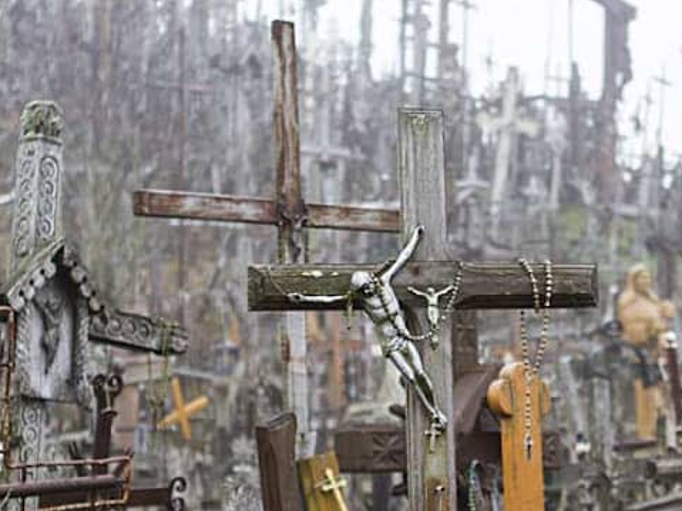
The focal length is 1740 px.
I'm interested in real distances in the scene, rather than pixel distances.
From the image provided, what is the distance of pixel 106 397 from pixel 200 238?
25.4 meters

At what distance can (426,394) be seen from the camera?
6816 mm

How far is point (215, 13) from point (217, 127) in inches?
441

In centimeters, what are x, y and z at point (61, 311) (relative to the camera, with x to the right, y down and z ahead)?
(-154, 31, 981)

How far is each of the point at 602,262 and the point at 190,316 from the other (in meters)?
12.6

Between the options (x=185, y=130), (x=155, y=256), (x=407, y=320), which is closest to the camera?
(x=407, y=320)

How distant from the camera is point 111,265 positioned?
95.3 ft

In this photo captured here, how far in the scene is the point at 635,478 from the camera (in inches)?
597

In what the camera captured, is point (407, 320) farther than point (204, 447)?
No

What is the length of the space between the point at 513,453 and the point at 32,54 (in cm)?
3480

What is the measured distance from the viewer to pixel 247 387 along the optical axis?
23304 millimetres

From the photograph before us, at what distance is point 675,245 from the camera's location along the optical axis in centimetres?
3803

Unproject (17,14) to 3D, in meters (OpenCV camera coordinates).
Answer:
(-7.63, -5.70, 42.13)

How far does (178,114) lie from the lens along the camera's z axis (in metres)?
38.0

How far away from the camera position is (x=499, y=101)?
41.9 meters

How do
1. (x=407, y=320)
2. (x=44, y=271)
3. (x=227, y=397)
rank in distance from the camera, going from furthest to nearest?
(x=227, y=397)
(x=44, y=271)
(x=407, y=320)

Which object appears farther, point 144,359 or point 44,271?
point 144,359

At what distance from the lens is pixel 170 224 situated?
35.5 metres

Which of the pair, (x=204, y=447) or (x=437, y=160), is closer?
(x=437, y=160)

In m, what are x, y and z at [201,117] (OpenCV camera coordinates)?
(-3.19, -3.17, 40.47)

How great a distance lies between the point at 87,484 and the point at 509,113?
3220 cm

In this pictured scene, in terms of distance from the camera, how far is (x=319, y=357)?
28656 mm

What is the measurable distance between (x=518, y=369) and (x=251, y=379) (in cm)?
1441
